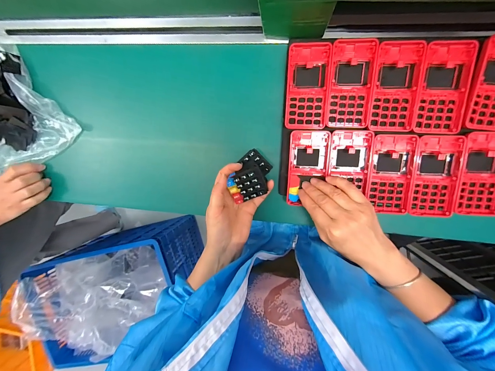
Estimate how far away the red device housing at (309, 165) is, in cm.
35.1
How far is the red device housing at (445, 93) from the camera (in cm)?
30.2
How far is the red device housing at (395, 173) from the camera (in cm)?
33.5
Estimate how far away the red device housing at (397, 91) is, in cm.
31.1
